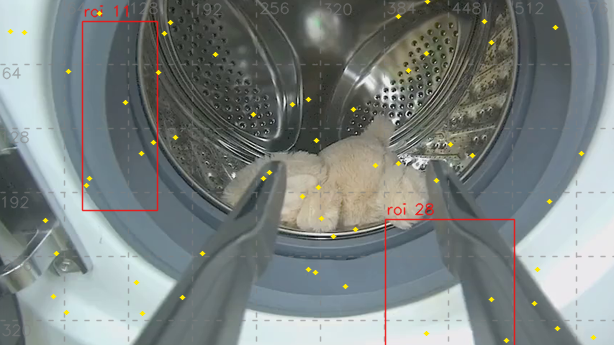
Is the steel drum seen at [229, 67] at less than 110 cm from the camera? yes
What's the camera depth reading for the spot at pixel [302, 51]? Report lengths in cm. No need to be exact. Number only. 57
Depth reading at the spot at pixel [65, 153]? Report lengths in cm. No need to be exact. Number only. 23
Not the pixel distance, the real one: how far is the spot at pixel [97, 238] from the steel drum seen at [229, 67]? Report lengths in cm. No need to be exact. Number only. 38
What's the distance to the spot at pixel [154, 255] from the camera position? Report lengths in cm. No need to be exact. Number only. 27
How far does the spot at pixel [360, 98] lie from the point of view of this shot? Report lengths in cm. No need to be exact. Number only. 61
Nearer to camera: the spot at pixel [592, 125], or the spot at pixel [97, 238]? spot at pixel [592, 125]
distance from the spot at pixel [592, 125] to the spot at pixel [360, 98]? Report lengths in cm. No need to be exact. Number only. 42
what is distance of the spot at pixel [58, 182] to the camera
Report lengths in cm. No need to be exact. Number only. 24
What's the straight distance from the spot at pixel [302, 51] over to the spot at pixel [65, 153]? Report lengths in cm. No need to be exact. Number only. 41
